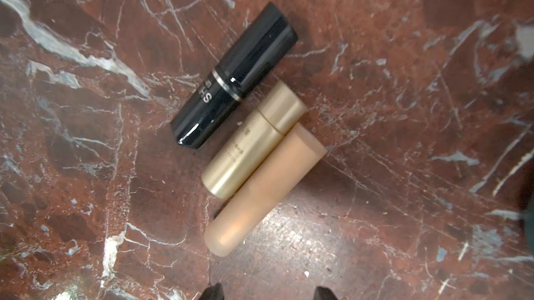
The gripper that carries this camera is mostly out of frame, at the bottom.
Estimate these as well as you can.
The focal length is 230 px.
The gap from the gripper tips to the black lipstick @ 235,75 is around 9 centimetres.
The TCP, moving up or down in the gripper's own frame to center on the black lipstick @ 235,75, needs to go 8 centimetres up.
